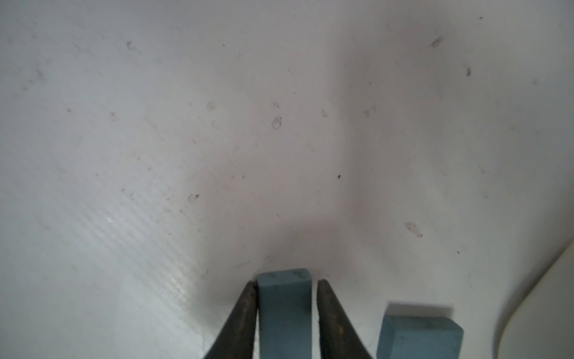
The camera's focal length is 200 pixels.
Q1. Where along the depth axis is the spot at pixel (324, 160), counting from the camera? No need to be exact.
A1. 9 cm.

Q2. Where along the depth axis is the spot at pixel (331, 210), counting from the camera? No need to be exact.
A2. 9 cm.

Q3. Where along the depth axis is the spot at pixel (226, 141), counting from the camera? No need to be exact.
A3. 8 cm.

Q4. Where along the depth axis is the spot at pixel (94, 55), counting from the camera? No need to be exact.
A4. 7 cm.

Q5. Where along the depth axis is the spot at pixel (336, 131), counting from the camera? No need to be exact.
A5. 9 cm.

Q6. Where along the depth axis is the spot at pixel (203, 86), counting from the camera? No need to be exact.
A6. 8 cm.

